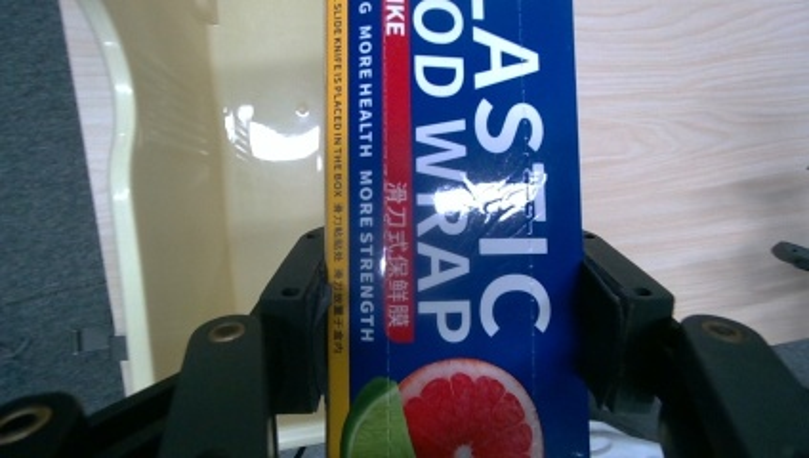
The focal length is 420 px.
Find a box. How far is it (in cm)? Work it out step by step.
Pixel: (453, 201)
Edge pixels: (327, 228), (580, 228)
Size in pixels = 580 − 327 = 253 px
True size ≈ 5.3 cm
Distance = focal length × true size ÷ size in pixels = 420 × 5.3 ÷ 253 = 8.8 cm
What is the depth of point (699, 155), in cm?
43.8
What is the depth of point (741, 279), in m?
0.460
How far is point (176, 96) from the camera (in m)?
0.261
